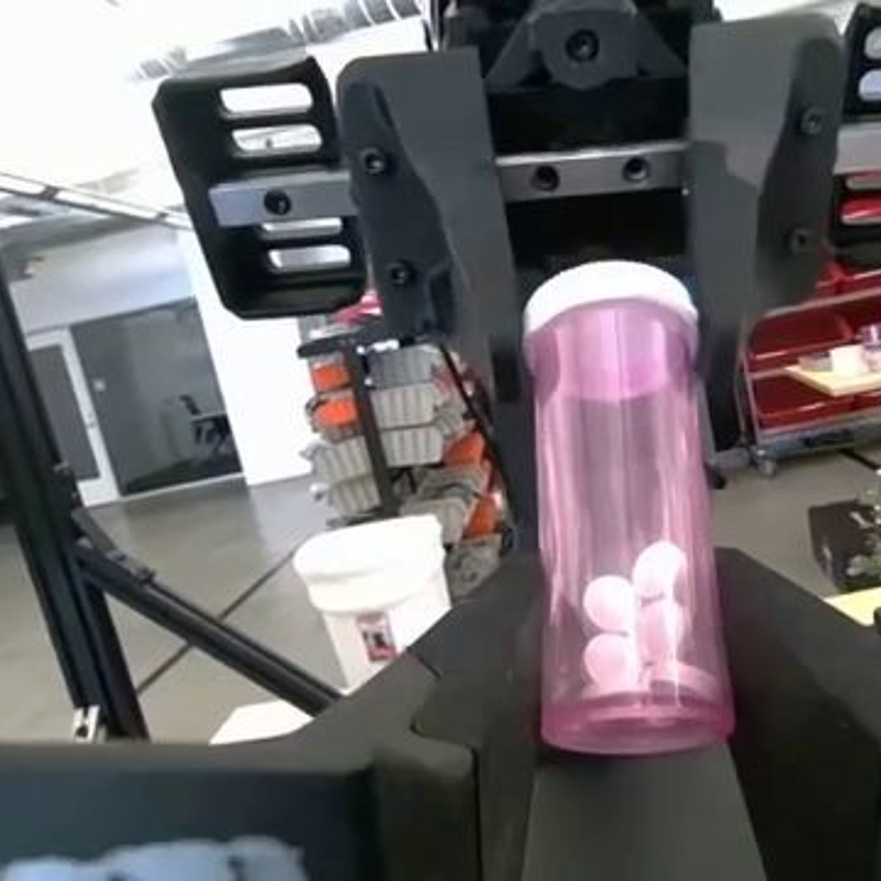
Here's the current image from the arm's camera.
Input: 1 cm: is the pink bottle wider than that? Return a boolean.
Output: true
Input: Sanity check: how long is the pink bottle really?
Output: about 7.0 cm
